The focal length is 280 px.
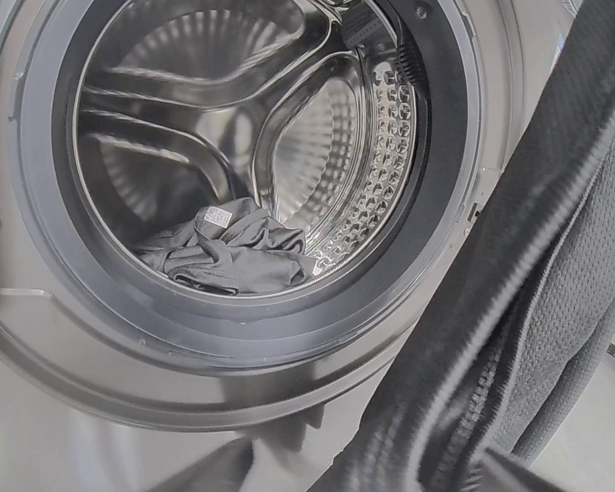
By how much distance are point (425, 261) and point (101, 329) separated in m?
0.26

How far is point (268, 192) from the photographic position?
1.521ft

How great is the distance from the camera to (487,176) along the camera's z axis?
0.26 meters

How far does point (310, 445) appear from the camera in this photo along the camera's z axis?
0.898ft

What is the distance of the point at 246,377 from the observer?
0.21m

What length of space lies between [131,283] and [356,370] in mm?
218

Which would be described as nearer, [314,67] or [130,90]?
[130,90]

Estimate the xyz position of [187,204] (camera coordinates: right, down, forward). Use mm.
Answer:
(-177, -64, 413)

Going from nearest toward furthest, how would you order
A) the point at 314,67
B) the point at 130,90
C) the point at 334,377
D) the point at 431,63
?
the point at 431,63 → the point at 334,377 → the point at 130,90 → the point at 314,67

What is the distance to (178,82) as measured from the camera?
355mm

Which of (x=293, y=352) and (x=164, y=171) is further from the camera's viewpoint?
(x=164, y=171)

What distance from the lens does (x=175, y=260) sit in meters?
0.28

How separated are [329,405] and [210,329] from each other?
0.15m

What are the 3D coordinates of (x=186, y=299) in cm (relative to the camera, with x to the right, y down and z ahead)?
(-10.3, 4.3, 23.2)

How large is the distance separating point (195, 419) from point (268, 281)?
0.495ft

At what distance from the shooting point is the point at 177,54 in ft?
1.13

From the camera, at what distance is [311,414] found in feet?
0.84

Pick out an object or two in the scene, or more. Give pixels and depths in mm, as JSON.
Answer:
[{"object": "drum", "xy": [261, 90], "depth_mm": 398}]
